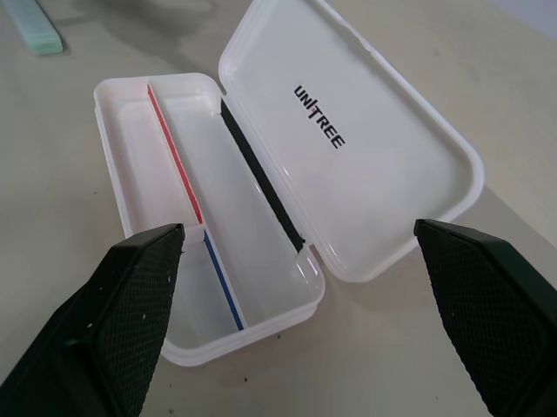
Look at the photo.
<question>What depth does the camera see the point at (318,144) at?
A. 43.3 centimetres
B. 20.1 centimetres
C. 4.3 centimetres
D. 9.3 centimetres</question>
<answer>B</answer>
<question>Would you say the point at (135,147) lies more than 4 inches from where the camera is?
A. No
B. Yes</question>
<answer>B</answer>
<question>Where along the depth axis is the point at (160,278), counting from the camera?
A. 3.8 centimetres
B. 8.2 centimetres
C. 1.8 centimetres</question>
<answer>B</answer>
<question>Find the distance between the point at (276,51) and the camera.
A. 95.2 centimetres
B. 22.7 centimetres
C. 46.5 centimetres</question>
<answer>B</answer>
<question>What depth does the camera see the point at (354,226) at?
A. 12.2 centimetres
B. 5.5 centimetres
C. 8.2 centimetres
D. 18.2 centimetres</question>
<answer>D</answer>
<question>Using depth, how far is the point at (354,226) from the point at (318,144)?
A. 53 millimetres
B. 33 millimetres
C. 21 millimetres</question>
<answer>A</answer>
